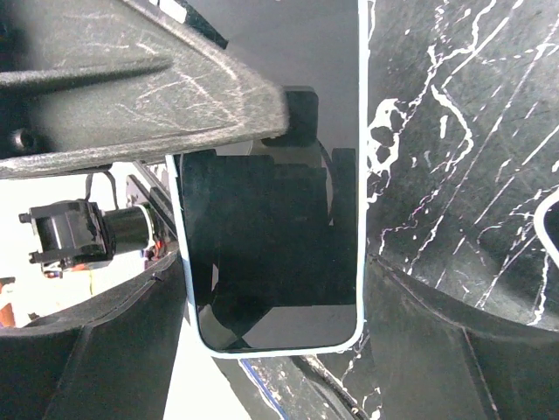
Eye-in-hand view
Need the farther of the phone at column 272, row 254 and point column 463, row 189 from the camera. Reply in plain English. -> My answer is point column 463, row 189.
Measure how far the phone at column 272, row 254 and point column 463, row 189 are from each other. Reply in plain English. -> Roughly 10.7 centimeters.
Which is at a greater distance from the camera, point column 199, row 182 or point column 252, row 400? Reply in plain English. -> Point column 252, row 400 is deeper.
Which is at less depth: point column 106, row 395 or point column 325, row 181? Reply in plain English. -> It looks like point column 106, row 395 is nearer.
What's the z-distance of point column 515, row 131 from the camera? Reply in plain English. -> About 15.2 centimeters.
